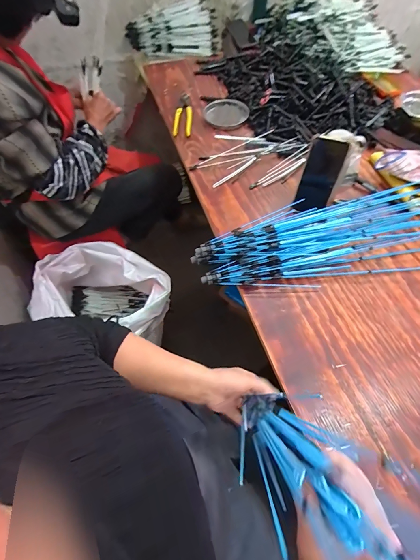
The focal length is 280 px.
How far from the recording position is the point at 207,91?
925mm

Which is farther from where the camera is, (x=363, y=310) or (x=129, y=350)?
(x=363, y=310)

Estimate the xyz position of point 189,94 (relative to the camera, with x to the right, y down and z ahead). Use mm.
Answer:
(-64, -591, 896)

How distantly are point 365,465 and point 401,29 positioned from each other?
6.427 ft

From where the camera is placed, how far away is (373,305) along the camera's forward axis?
21.31 inches

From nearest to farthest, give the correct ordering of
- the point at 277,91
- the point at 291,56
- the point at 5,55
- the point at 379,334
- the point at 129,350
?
1. the point at 129,350
2. the point at 379,334
3. the point at 5,55
4. the point at 277,91
5. the point at 291,56

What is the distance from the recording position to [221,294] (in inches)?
49.49

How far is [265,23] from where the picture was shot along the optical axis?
116.6cm

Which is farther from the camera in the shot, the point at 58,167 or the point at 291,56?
the point at 291,56

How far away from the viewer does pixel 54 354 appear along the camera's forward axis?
0.24m

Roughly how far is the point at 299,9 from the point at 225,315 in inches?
46.54

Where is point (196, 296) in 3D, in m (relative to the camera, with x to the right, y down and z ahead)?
(-0.063, 0.075, 1.261)

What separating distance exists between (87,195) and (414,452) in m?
0.95

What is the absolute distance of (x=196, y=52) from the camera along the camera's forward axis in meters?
1.06

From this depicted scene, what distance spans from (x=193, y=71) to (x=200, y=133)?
0.36 metres

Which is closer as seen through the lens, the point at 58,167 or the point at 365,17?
the point at 58,167

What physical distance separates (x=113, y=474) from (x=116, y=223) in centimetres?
84.9

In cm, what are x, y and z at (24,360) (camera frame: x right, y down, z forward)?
(-14.7, 6.4, 22.4)

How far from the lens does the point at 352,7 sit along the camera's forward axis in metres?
1.04

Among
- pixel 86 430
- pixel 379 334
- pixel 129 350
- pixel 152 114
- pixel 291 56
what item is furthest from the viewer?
pixel 152 114

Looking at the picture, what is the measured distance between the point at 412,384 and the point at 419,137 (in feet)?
2.25

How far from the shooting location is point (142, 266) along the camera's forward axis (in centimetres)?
90.1

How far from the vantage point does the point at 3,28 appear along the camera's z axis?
23.04 inches
